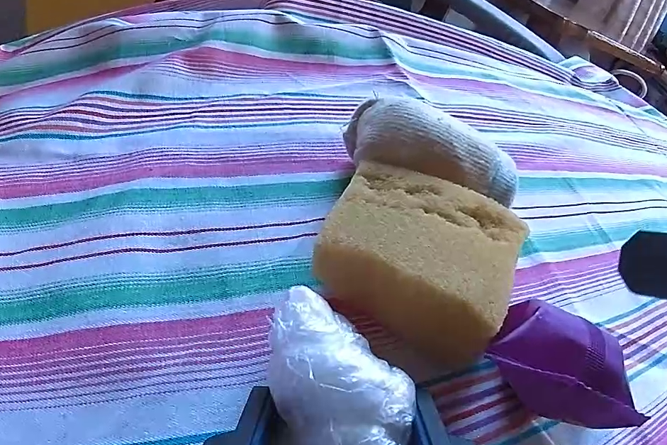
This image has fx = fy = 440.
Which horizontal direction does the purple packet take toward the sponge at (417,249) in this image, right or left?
Left.
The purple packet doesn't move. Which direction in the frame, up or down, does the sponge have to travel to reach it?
Down.
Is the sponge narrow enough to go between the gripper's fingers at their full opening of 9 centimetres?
Yes.
